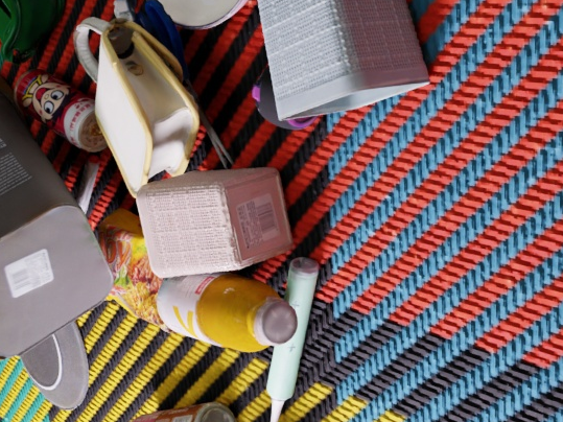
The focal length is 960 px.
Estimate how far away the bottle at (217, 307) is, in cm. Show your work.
Edge pixels: (158, 289), (296, 329)
Actual size ≈ 13.2 cm
Size in pixels = √((296 − 158)² + (329 − 289)²) = 144 px
Depth = focal length × actual size / size in pixels = 960 × 13.2 / 144 = 88.0 cm
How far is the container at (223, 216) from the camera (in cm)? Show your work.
Edge pixels: (143, 235), (286, 207)
Actual size ≈ 13.2 cm
Size in pixels = √((286 − 143)² + (235 − 207)²) = 146 px
Depth = focal length × actual size / size in pixels = 960 × 13.2 / 146 = 86.8 cm
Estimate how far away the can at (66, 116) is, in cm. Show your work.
Edge pixels: (15, 82), (106, 147)
Actual size ≈ 12.4 cm
Size in pixels = √((106 − 15)² + (147 − 82)²) = 112 px
Depth = focal length × actual size / size in pixels = 960 × 12.4 / 112 = 106.3 cm
